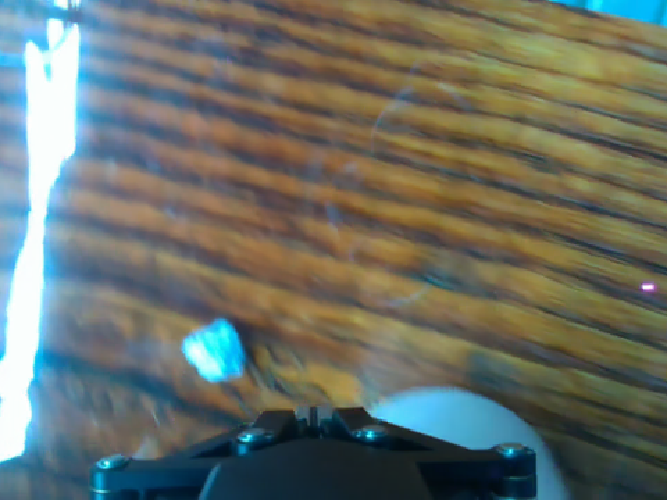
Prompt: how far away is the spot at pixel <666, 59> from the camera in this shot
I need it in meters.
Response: 0.318 meters

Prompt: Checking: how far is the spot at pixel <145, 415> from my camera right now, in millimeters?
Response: 408 millimeters

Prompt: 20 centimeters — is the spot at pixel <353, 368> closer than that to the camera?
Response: no

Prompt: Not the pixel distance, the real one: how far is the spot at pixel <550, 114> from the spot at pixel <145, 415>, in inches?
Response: 12.0 inches

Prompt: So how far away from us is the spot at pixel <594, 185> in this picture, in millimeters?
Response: 337 millimeters

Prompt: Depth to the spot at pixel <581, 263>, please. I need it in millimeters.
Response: 348 millimeters

